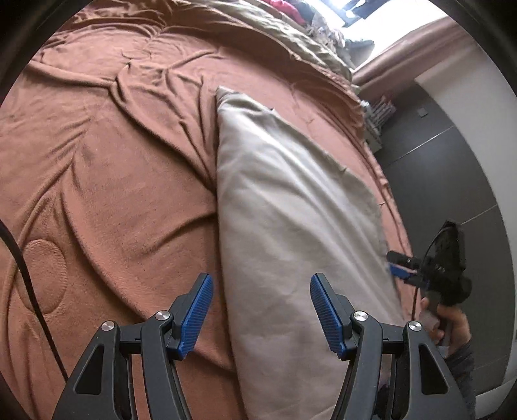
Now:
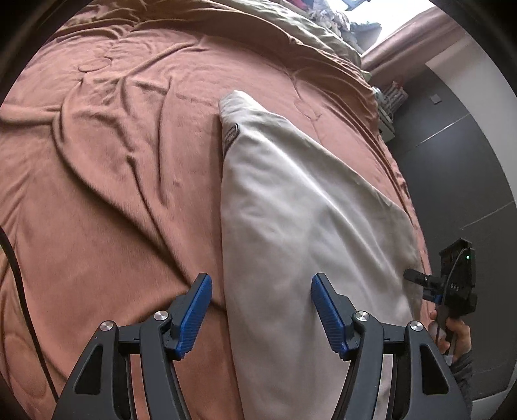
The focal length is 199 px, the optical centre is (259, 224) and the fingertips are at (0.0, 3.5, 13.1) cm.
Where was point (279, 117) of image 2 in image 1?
[278, 117]
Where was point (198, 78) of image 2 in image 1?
[222, 80]
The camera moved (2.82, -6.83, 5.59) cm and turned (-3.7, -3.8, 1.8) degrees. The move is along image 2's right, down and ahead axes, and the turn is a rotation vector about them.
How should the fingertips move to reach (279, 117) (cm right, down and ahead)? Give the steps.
Match in image 1: (278, 117)
Lens distortion: too large to triangulate
Depth ≈ 17.0 cm
Right of the camera ≈ 1.9 cm
Down from the camera ≈ -10.2 cm
Offset = (right, down, depth) − fingertips = (1.9, -10.2, 17.0) − (0.0, 3.5, 13.1) = (1.9, -13.7, 3.9) cm
Is that point where the fingertips would close? no
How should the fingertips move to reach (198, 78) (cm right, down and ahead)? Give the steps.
Match in image 1: (222, 80)
Lens distortion: too large to triangulate
Depth ≈ 21.3 cm
Right of the camera ≈ -8.5 cm
Down from the camera ≈ -20.3 cm
Offset = (right, down, depth) − fingertips = (-8.5, -20.3, 21.3) − (0.0, 3.5, 13.1) = (-8.5, -23.8, 8.2) cm
Is that point where the fingertips would close? no
